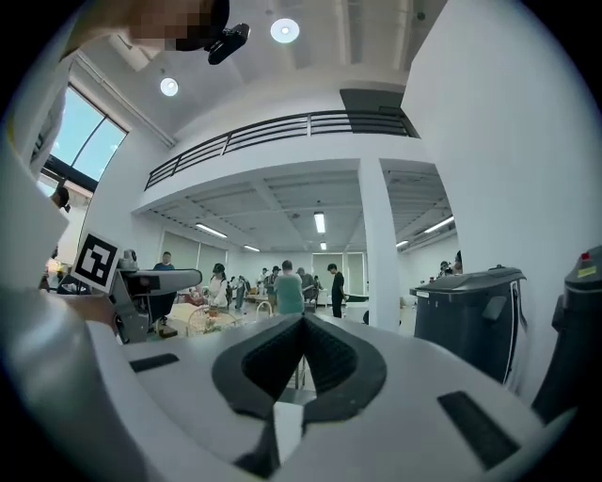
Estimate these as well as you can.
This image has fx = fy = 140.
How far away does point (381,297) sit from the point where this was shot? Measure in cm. That's 103.7 cm.
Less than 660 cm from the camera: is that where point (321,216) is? Yes
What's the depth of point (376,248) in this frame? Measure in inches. Maybe 45.0 in.
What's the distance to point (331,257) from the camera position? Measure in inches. About 219.7 in from the camera.
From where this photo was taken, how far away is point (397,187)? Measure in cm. It's about 219.4 cm away.
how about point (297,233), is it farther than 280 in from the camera No
